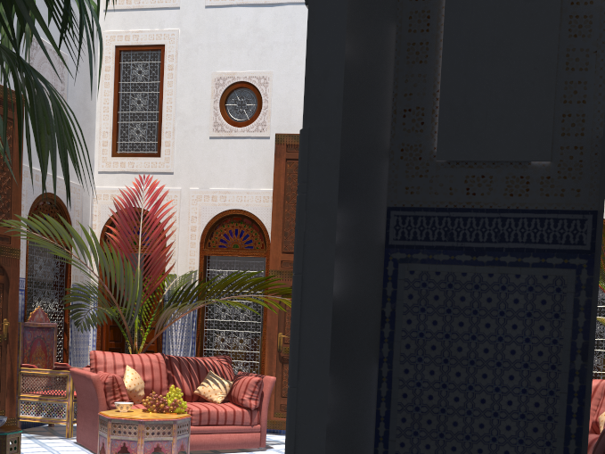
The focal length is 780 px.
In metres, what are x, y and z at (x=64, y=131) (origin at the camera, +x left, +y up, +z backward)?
(0.83, 0.32, -2.91)

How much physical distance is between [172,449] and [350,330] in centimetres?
319

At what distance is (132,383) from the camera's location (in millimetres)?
5360

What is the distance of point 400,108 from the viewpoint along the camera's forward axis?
6.17ft

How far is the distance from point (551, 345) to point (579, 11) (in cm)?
74

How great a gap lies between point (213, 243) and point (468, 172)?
5.30 meters

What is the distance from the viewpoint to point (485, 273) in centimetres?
177

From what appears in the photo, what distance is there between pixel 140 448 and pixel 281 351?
2.13 meters

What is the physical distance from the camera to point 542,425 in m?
1.69

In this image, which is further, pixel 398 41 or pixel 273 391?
pixel 273 391

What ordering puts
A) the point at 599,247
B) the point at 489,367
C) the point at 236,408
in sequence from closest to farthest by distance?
the point at 599,247 → the point at 489,367 → the point at 236,408

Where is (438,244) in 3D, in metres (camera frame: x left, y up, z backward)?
(-0.31, -0.04, -1.81)

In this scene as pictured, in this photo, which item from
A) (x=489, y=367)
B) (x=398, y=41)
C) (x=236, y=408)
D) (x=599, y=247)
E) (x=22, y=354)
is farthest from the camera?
(x=22, y=354)

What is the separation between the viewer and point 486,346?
175 centimetres

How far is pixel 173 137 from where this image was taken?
719cm

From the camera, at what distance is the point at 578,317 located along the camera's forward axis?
5.58 feet

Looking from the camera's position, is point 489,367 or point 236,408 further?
point 236,408

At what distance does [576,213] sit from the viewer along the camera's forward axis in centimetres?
174

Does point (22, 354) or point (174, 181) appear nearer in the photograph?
point (22, 354)

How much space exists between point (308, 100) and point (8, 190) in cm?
487

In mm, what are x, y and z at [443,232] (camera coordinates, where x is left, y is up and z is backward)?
(-324, -12, -1811)

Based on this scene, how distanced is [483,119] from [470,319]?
1.48 feet

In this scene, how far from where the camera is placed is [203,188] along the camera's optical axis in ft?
23.1
